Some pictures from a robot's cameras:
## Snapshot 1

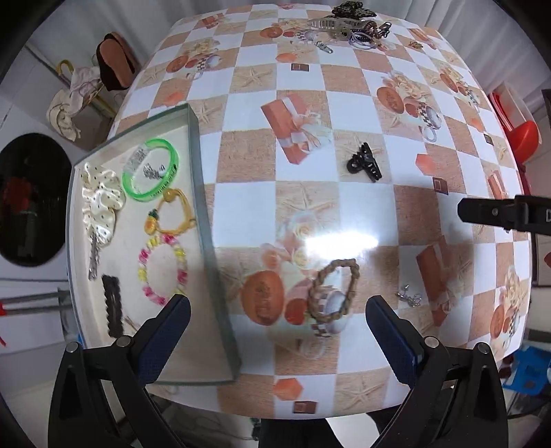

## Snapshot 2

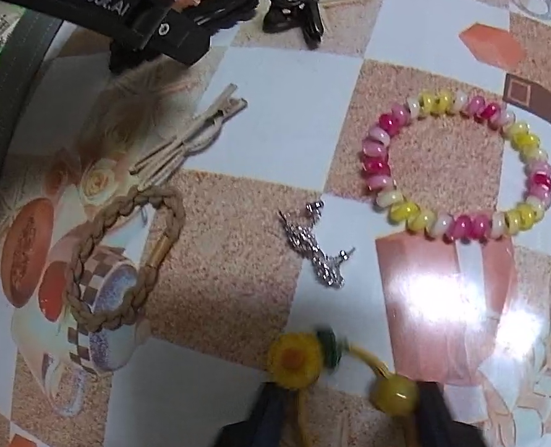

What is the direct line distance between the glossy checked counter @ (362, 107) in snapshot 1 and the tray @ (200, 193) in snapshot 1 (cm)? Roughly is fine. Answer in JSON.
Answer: {"estimate_cm": 22}
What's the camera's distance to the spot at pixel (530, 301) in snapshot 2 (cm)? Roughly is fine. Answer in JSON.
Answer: {"estimate_cm": 11}
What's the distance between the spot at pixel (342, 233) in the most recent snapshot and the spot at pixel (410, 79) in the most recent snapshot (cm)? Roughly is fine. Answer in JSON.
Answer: {"estimate_cm": 7}
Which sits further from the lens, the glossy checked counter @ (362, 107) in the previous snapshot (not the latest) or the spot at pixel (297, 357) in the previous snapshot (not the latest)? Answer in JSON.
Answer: {"estimate": "glossy checked counter @ (362, 107) in the previous snapshot (not the latest)"}
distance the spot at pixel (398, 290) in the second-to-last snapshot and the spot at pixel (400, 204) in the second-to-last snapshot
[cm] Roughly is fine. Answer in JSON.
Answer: {"estimate_cm": 9}
